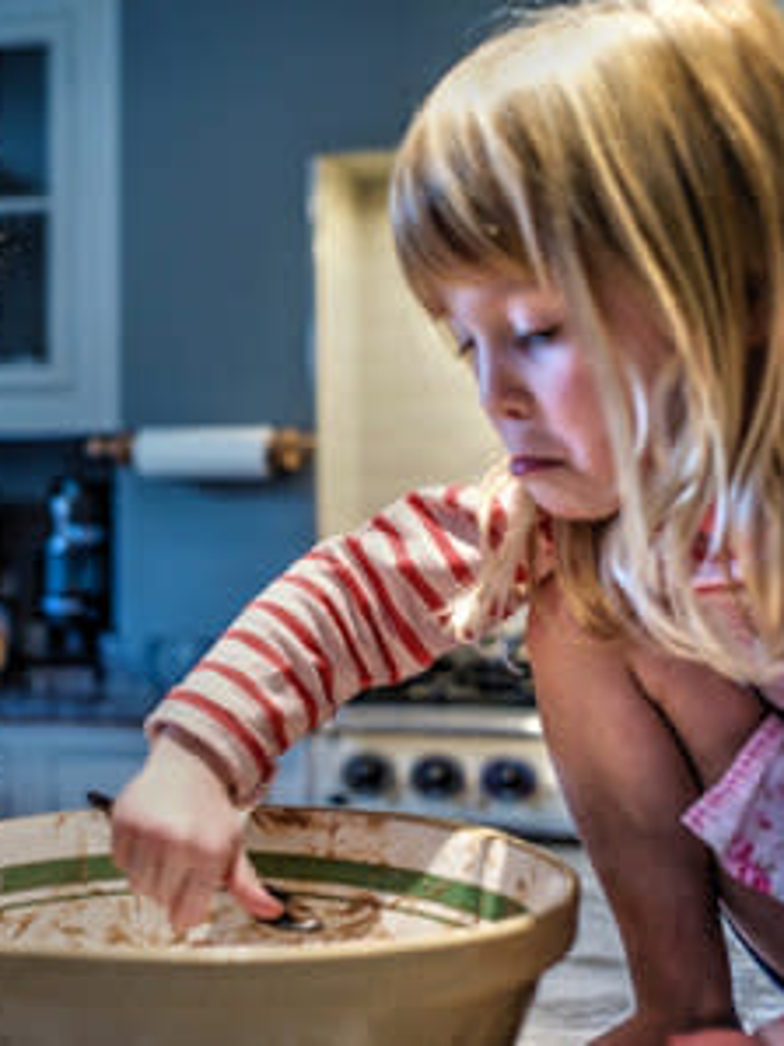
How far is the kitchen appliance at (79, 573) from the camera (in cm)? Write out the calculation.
Opposite edges: (79, 477), (71, 663)
Physical size ≈ 37.0 cm
Size in pixels = √((79 − 71)² + (663 − 477)²) = 186 px
Focal length ≈ 1430 px
Depth = focal length × physical size / size in pixels = 1430 × 37.0 / 186 = 284.5 cm
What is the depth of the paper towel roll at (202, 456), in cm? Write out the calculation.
Opposite edges: (130, 453), (270, 453)
Physical size ≈ 25.3 cm
Size in pixels = 270 − 130 = 140 px
Depth = focal length × physical size / size in pixels = 1430 × 25.3 / 140 = 258.4 cm
